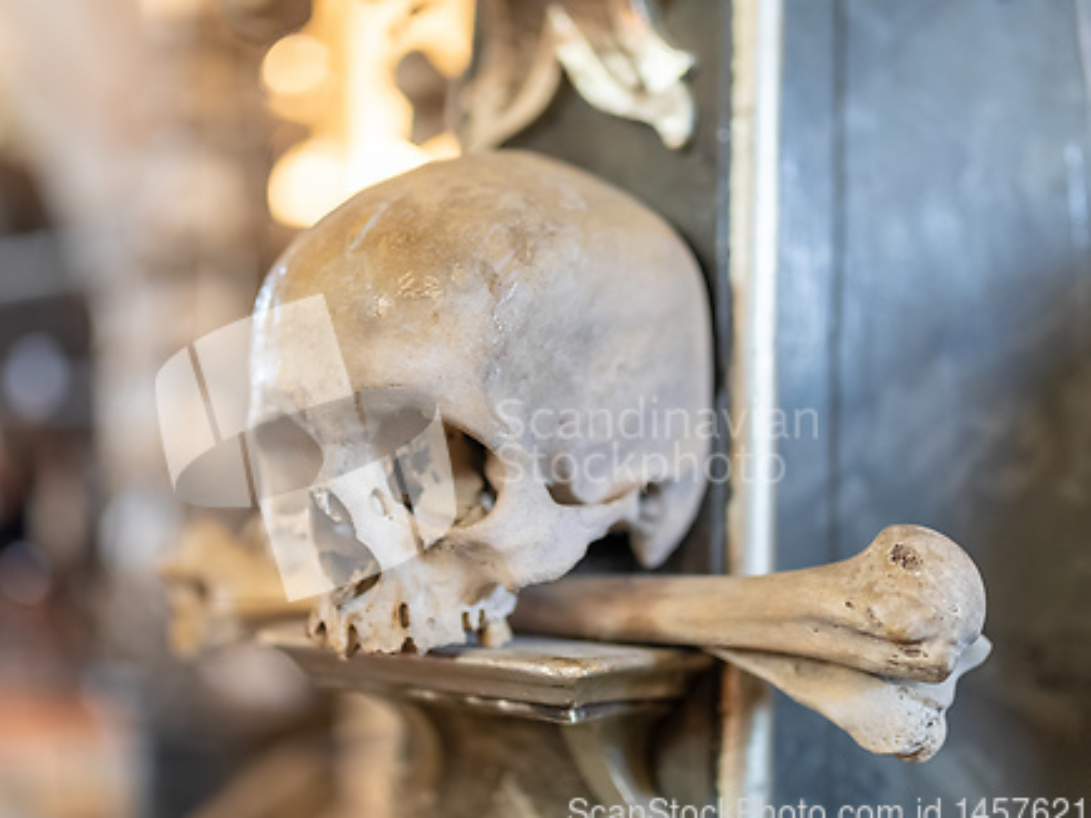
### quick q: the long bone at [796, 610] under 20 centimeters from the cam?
no

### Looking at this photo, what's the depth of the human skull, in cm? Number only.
60.6

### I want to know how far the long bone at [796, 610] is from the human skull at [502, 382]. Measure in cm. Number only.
13.2

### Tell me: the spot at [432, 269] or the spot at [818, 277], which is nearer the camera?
spot at [432, 269]

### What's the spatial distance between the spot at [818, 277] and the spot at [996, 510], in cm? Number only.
12.3

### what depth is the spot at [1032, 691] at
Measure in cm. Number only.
69.5

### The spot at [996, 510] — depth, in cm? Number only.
70.3

